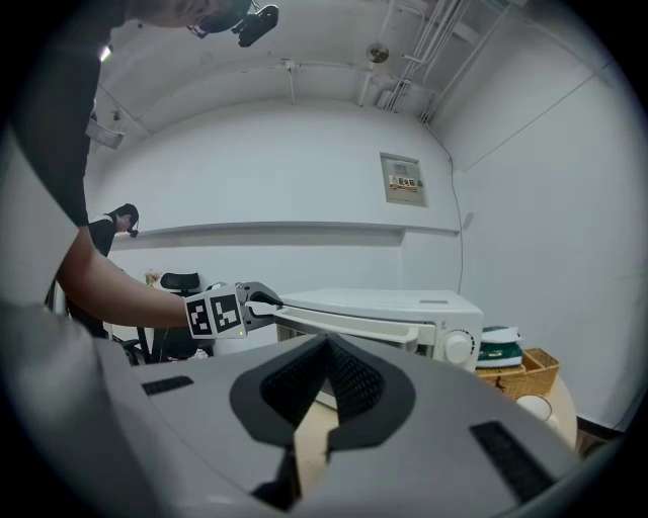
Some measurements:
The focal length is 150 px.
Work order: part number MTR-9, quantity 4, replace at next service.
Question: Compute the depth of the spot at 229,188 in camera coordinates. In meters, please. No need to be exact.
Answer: 1.14 metres.

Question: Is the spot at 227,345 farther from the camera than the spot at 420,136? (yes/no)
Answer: No.

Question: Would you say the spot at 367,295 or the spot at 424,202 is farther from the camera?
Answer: The spot at 424,202.

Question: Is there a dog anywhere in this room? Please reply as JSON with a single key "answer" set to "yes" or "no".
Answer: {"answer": "no"}

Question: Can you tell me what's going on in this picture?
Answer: In a white-walled room seen through a fisheye lens, someone's arm reaches out with a marker-tagged gripper at a white appliance, while another person in a dark cap is in the background.

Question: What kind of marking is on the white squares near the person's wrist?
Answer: Black-and-white blocky marker patterns

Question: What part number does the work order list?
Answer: MTR-9

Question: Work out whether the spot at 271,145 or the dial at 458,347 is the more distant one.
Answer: The spot at 271,145.

